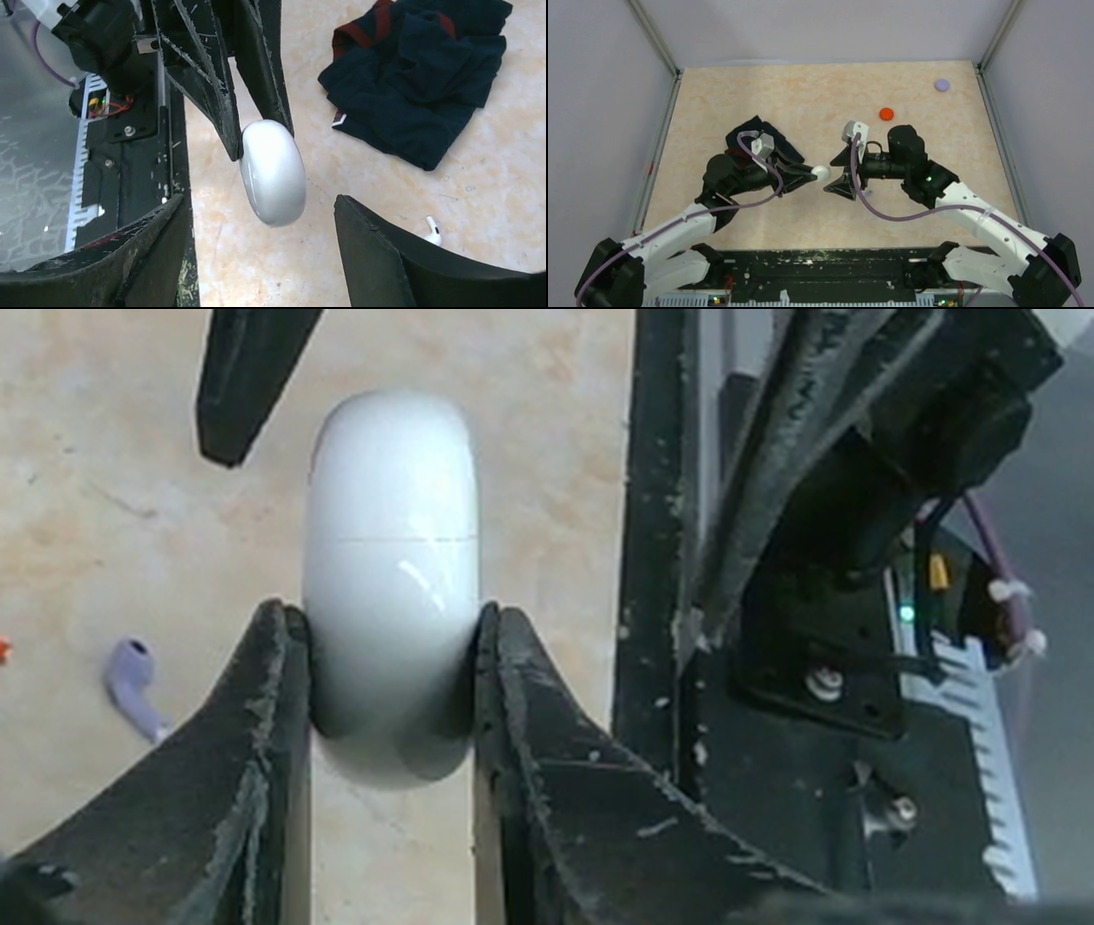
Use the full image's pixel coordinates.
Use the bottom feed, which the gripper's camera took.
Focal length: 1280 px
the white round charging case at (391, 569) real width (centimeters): 1.9
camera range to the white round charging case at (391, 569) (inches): 5.3
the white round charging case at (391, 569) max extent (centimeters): 4.3
